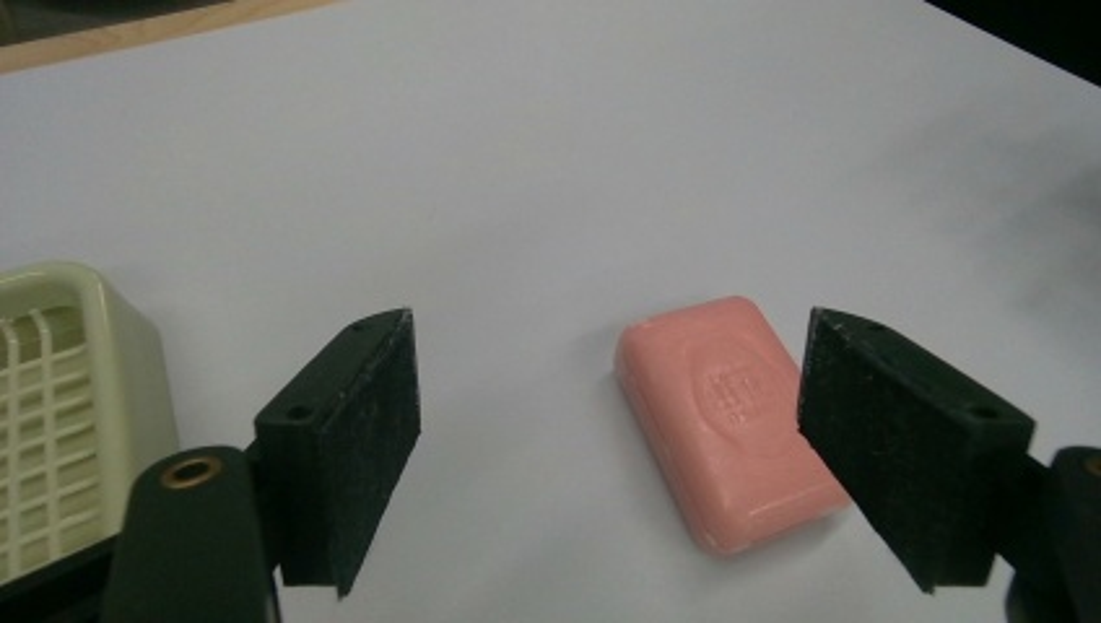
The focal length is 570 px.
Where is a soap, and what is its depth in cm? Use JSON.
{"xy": [725, 416], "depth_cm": 17.1}
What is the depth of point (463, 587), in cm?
16.5
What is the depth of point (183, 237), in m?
0.234
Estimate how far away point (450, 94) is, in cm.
30.5
